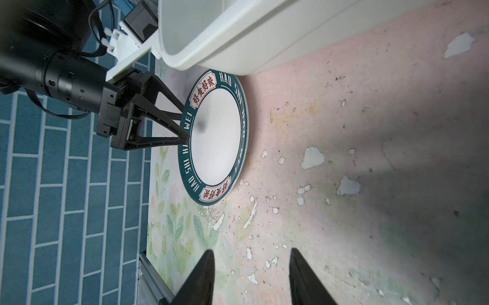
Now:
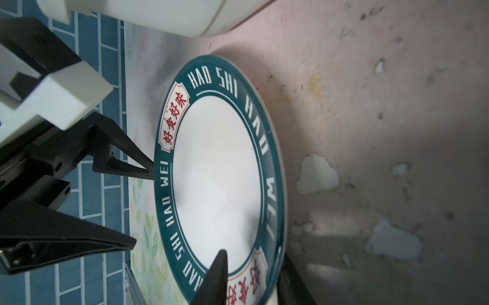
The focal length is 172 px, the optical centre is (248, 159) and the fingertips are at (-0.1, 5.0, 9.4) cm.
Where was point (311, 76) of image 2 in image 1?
[311, 104]
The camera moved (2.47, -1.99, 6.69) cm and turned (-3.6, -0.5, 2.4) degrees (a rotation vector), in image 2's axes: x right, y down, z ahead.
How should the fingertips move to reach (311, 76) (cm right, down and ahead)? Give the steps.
Match in image 1: (311, 104)
Lens distortion: small, but non-square pixels can throw off triangulation
Depth by eye ≈ 8.2 cm
Right of the camera ≈ 3.0 cm
Down from the camera ≈ -3.7 cm
Offset = (right, down, depth) − fingertips = (3.0, -3.7, 8.2) − (-0.1, 5.0, 9.4) = (3.1, -8.7, -1.2) cm
Is that point where the fingertips would close? no
